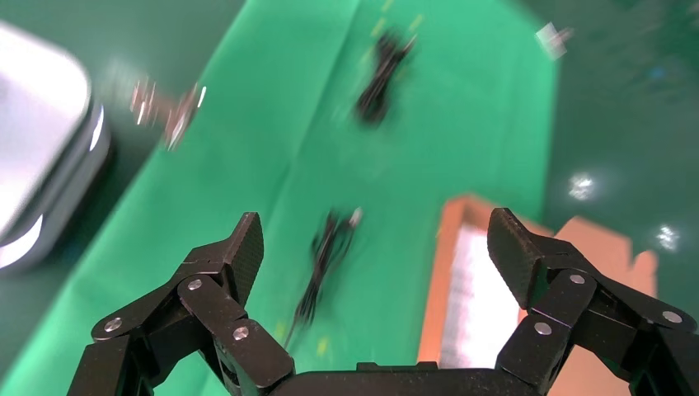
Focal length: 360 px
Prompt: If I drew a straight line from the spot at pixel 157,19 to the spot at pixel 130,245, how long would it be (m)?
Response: 0.297

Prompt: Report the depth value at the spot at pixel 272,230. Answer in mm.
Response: 438

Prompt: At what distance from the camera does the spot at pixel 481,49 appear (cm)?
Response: 70.1

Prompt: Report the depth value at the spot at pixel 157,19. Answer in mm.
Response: 463

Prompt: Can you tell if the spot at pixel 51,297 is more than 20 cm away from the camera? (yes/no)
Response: yes

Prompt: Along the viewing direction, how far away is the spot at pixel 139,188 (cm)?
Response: 39.3

